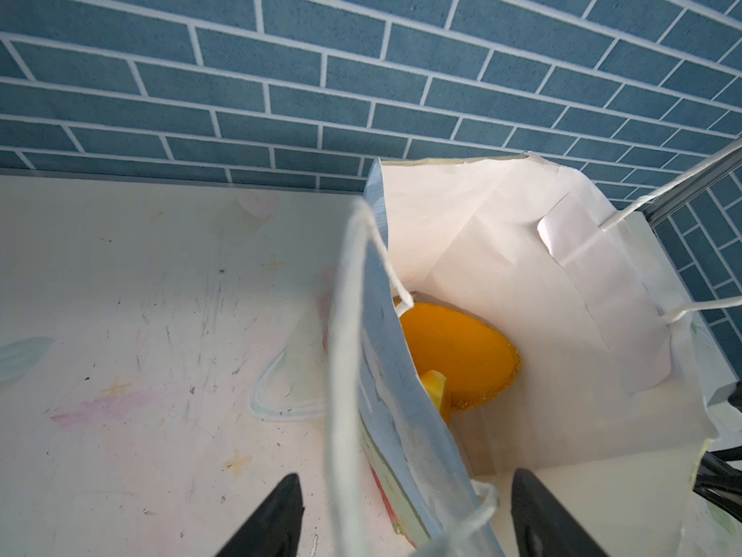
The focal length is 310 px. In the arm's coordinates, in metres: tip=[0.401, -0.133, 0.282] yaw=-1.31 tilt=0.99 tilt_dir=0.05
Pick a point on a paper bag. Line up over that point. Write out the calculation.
Paper bag: pixel (527, 289)
Spot straight below the gripper: (322, 484)
Error right in the picture ≈ 0.125 m
Error up in the picture ≈ 0.124 m
Picture right, in the arm's axes = (cos(yaw), sin(yaw)) = (cos(-1.31), sin(-1.31)) = (0.258, -0.966)
Picture up, in the arm's axes = (-sin(yaw), cos(yaw)) = (0.966, 0.258)
Move = error right × picture right + error up × picture up = 0.125 × (0.258, -0.966) + 0.124 × (0.966, 0.258) = (0.152, -0.089) m
Target = tip + move = (0.401, -0.133) + (0.152, -0.089) = (0.553, -0.222) m
Length of the move = √(0.152² + (-0.089)²) = 0.176 m
Lined up to begin with (within 0.02 m)? 0.176 ≥ 0.02, so no
